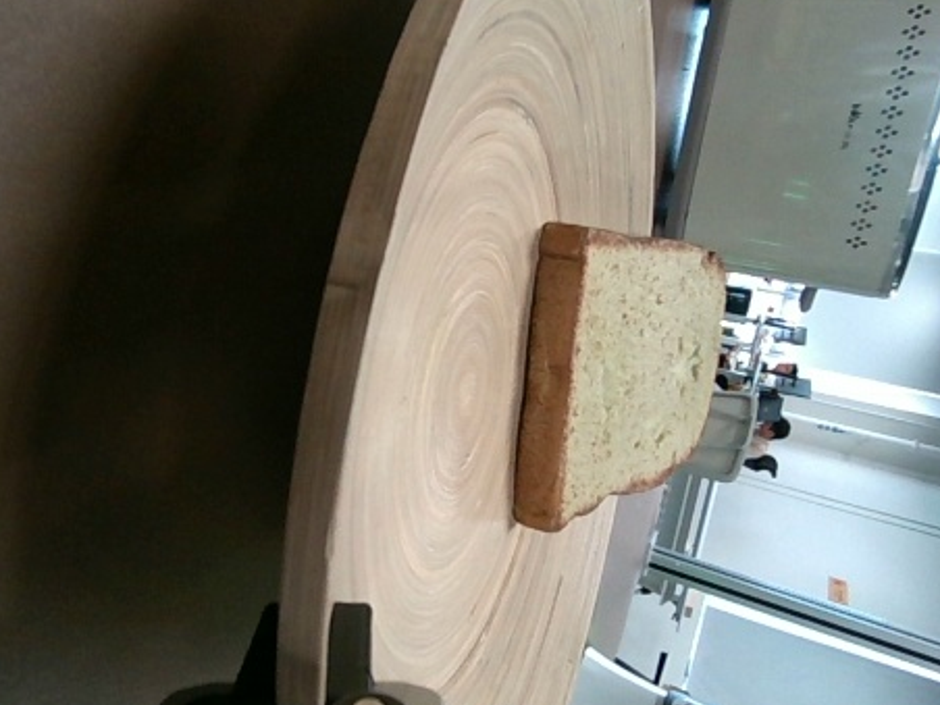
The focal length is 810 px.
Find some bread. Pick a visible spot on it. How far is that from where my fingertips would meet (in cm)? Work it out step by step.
Where the fingertips would meet: pixel (315, 650), depth: about 16.4 cm
Bread: pixel (624, 306), depth: about 29.4 cm
Forward = object depth - fingertip depth = 29.4 - 16.4 = 13.0 cm
Right of the fingertips: about 10.5 cm
Down from the fingertips: about -7.7 cm
Distance = sqrt(forward^2 + right^2 + down^2) = sqrt(13.0^2 + 10.5^2 + (-7.7)^2) = 18.4 cm
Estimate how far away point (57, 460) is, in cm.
14.2
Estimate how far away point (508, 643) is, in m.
0.297
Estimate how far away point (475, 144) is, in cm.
21.4
